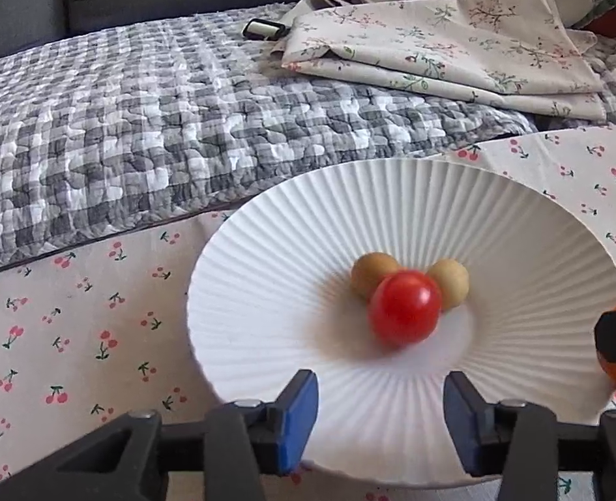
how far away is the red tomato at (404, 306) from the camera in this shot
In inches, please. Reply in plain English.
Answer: The distance from the camera to the red tomato at (404, 306) is 8.6in.
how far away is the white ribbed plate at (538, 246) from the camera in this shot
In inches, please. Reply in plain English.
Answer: The distance from the camera to the white ribbed plate at (538, 246) is 9.9in.
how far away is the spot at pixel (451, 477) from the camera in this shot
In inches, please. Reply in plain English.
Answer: The distance from the camera to the spot at pixel (451, 477) is 5.7in.
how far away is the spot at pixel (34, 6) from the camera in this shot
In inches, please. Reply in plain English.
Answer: The distance from the camera to the spot at pixel (34, 6) is 26.1in.
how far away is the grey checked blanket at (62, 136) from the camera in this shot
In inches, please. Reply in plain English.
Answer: The distance from the camera to the grey checked blanket at (62, 136) is 13.7in.
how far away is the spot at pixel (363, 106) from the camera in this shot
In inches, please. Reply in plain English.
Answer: The distance from the camera to the spot at pixel (363, 106) is 14.9in.
